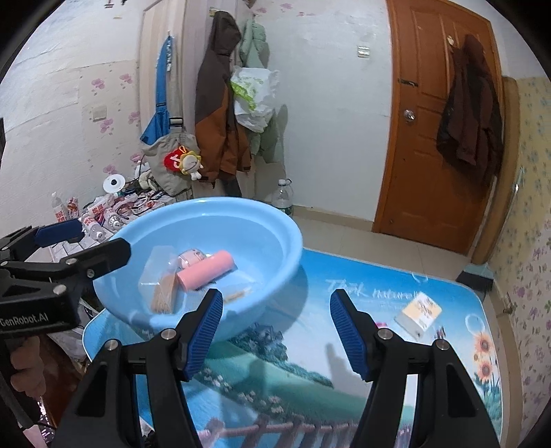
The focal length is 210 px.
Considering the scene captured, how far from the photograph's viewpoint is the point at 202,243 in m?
0.336

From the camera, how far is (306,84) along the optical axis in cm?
115.2

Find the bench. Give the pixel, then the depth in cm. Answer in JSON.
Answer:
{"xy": [309, 361], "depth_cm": 19.6}

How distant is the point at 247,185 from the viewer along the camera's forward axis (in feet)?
5.139

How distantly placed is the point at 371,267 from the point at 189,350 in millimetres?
333

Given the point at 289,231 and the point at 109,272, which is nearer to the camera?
the point at 109,272

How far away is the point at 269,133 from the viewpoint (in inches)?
46.66

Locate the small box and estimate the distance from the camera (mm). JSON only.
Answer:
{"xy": [418, 314], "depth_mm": 215}

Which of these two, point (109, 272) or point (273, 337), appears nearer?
point (109, 272)

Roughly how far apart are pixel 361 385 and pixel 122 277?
30.6cm

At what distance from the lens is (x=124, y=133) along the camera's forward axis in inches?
35.24

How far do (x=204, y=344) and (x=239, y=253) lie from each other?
250 millimetres

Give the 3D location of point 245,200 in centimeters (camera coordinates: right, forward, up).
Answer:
(-4.8, 32.6, 5.6)

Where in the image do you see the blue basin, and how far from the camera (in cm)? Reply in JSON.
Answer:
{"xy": [206, 220], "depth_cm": 33.4}

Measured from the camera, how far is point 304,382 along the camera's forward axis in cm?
17.5

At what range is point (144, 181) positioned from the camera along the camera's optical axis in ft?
3.111

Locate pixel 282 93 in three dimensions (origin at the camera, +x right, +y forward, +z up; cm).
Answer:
(4.8, 124.9, 100.9)

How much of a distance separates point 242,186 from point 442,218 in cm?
151.0

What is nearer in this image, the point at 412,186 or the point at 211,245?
the point at 211,245

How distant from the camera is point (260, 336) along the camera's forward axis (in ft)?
0.740
